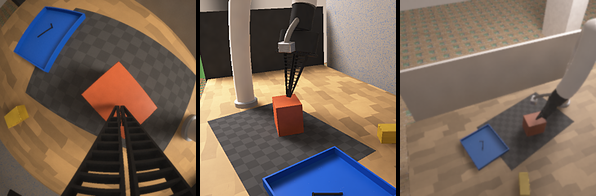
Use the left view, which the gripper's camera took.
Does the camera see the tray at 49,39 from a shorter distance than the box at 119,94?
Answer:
no
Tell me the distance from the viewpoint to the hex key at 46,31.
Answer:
Estimated at 22 centimetres.
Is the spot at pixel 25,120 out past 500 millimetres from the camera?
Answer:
no
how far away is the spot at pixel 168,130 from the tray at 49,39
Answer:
Roughly 42 centimetres.
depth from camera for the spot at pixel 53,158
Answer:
25 centimetres, roughly.
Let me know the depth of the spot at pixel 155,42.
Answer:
It's roughly 21 centimetres from the lens.
